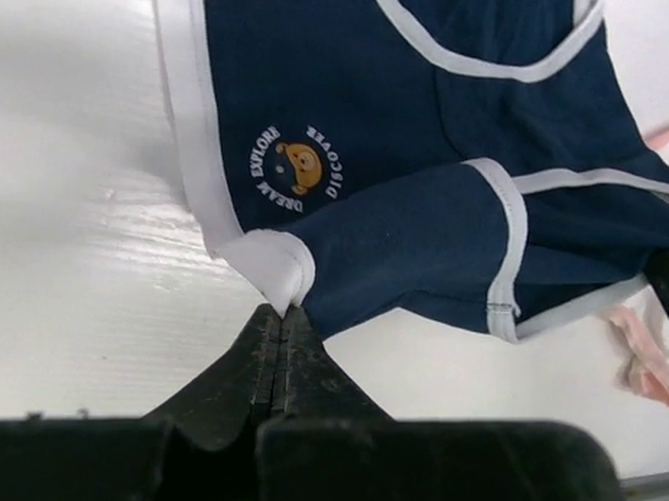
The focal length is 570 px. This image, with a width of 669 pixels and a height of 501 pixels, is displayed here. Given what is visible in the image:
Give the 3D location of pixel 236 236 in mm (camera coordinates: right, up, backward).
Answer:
(-40, 6, -230)

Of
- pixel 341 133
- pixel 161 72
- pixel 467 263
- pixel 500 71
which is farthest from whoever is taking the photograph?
pixel 500 71

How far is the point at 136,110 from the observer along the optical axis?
202 mm

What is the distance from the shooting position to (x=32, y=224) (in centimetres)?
19.8

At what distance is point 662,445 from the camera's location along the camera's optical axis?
0.566 m

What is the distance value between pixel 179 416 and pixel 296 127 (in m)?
0.175

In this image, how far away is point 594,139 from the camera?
30.3 centimetres

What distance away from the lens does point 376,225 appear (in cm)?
16.0

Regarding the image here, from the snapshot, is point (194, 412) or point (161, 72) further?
point (161, 72)

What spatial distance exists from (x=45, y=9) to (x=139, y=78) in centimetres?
3.6

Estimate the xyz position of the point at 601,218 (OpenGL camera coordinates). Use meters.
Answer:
(0.105, 0.013, -0.227)

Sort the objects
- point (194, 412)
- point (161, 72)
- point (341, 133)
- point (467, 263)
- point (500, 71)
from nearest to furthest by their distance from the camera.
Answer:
point (194, 412) → point (467, 263) → point (161, 72) → point (341, 133) → point (500, 71)

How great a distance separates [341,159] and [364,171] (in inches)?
0.48

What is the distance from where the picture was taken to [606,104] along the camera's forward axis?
1.035 ft

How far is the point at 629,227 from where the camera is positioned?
0.220m

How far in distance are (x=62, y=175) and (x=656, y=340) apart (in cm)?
40.7

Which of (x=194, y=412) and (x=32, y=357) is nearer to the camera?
(x=194, y=412)

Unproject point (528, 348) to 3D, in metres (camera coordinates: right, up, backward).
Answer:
(0.129, -0.066, -0.384)

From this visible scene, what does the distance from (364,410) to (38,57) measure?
16.7cm

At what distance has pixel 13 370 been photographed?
214 mm

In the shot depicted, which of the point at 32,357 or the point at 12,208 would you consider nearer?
the point at 12,208

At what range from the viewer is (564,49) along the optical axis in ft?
0.964

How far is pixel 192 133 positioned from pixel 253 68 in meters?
0.035
